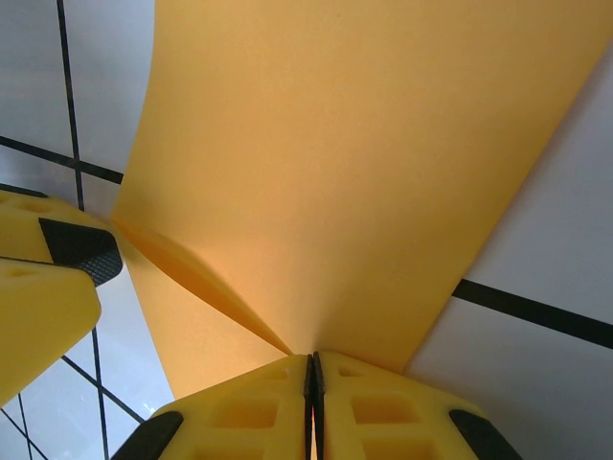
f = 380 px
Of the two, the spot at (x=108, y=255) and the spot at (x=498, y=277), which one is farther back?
The spot at (x=108, y=255)
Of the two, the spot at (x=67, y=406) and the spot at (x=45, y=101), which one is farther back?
The spot at (x=67, y=406)
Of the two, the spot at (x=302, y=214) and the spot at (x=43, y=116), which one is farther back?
The spot at (x=43, y=116)
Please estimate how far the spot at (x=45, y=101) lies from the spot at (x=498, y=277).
Approx. 15.9 cm
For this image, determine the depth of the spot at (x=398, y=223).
Approx. 7.4 cm
